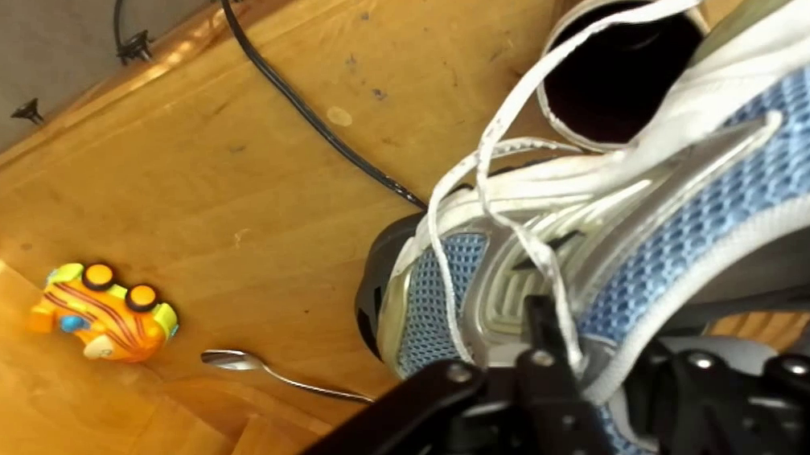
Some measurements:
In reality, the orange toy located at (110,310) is 3 inches wide.
